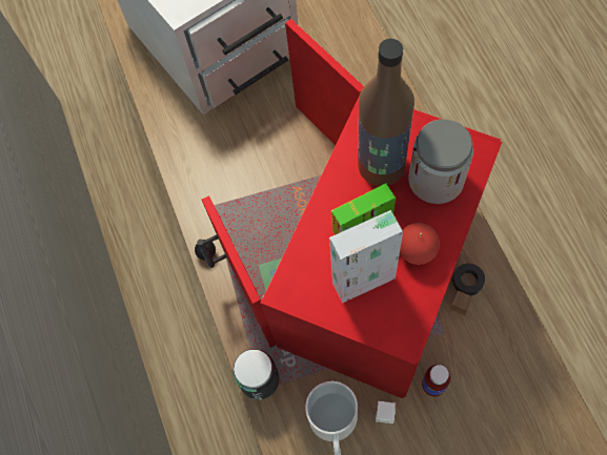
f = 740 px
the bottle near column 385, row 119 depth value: 0.99m
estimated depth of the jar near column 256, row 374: 1.23m
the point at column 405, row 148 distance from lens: 1.08m
